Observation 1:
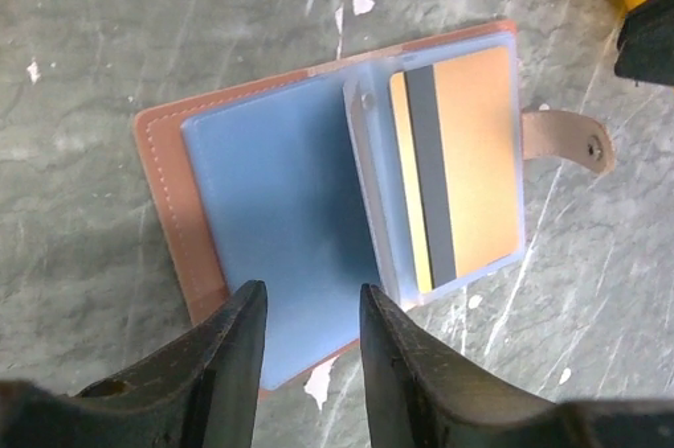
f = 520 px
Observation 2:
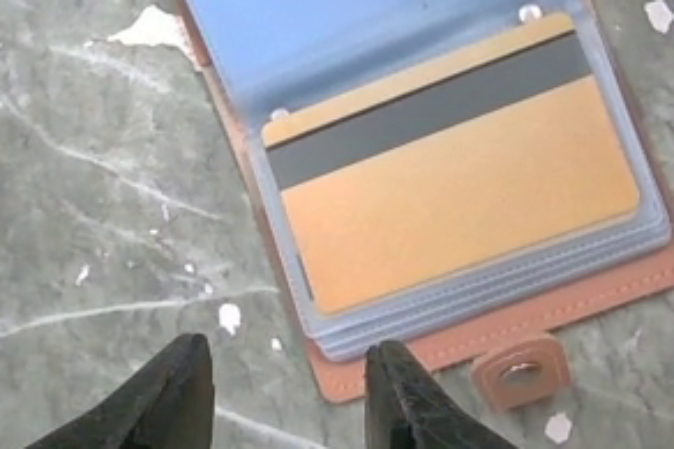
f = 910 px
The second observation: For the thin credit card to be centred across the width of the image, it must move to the left.
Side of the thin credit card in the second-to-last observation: right.
